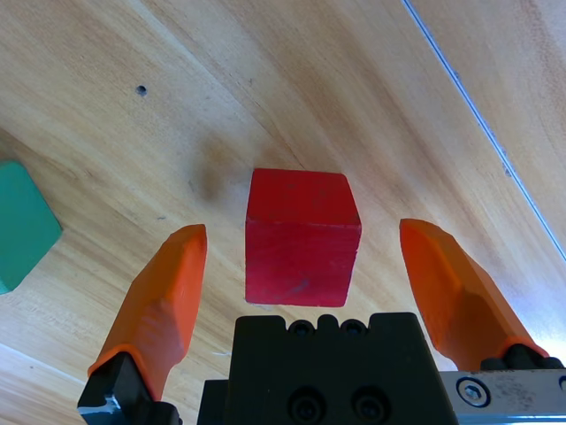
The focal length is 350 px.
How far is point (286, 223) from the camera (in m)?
0.116
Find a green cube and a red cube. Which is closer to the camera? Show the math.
Green cube: pixel (30, 229), depth ≈ 14.8 cm
Red cube: pixel (303, 226), depth ≈ 11.7 cm
Depths: 11.7 < 14.8
Closer: red cube
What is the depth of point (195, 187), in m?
0.155
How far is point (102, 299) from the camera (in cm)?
19.4
